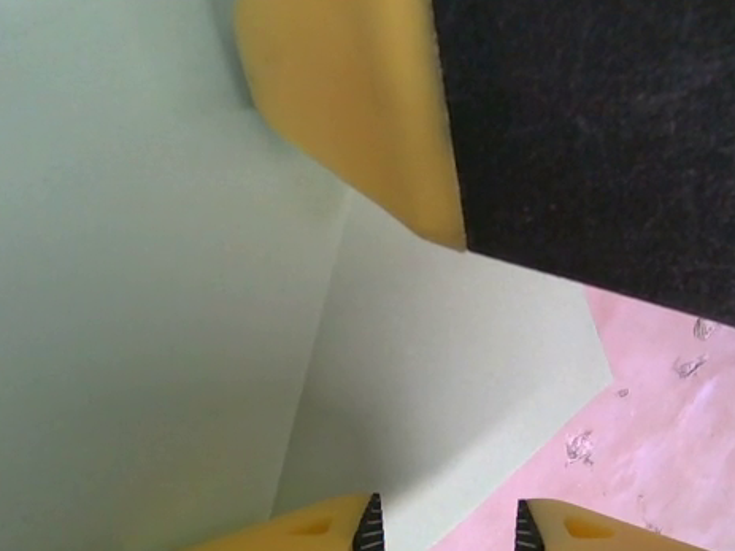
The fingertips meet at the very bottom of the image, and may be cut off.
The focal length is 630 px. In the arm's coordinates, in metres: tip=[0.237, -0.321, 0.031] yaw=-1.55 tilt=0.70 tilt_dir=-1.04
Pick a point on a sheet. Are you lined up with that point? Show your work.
Sheet: pixel (123, 310)
Going straight down, the gripper lands at: (395, 489)
Offset right in the picture ≈ -0.040 m
Offset up in the picture ≈ 0.034 m
Picture right, in the arm's axes = (cos(yaw), sin(yaw)) = (cos(-1.55), sin(-1.55)) = (0.021, -1.000)
Picture up, in the arm's axes = (-sin(yaw), cos(yaw)) = (1.000, 0.021)
Move = offset right × picture right + offset up × picture up = -0.040 × (0.021, -1.000) + 0.034 × (1.000, 0.021) = (0.033, 0.041) m
New position = tip + move = (0.237, -0.321) + (0.033, 0.041) = (0.270, -0.280) m
Length of the move = √(0.033² + 0.041²) = 0.053 m
Lined up (within 0.02 m)? 0.053 ≥ 0.02, so no
